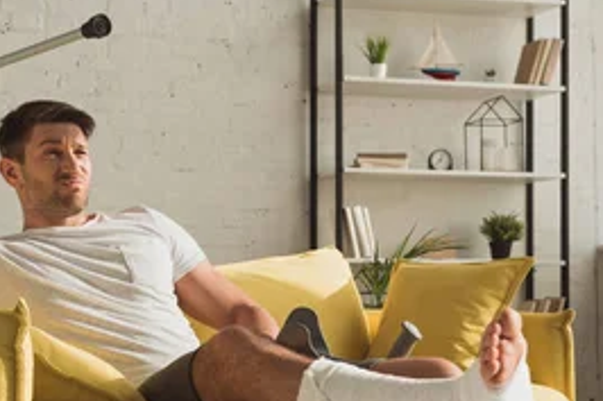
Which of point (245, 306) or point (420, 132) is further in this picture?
point (420, 132)

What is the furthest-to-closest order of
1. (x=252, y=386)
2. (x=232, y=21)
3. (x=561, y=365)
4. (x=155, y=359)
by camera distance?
(x=232, y=21) > (x=561, y=365) > (x=155, y=359) > (x=252, y=386)

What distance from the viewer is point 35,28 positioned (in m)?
5.78

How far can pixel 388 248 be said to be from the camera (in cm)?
620

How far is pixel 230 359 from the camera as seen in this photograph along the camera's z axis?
93.5 inches

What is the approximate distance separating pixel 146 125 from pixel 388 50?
1108mm

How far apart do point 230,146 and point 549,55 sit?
1396 millimetres

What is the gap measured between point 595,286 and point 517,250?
0.43m

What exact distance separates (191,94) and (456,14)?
1256 millimetres

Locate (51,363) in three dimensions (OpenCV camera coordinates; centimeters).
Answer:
(-42, 28, 242)

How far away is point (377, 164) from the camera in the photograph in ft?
19.8

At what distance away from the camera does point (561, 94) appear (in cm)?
636

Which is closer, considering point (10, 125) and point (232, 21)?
point (10, 125)

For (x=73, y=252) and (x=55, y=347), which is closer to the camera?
(x=55, y=347)

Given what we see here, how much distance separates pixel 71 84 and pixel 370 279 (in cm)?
144

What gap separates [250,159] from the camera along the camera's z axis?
6027 millimetres

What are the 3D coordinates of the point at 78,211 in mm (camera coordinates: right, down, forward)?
(-472, 23, 3040)

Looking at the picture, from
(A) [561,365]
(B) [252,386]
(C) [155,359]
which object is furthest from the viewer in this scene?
(A) [561,365]

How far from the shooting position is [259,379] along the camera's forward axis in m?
2.30

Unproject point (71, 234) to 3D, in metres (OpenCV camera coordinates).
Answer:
(-0.47, 0.07, 2.94)

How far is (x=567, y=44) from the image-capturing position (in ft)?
20.8

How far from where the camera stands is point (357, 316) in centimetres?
367

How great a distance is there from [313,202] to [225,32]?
79 cm
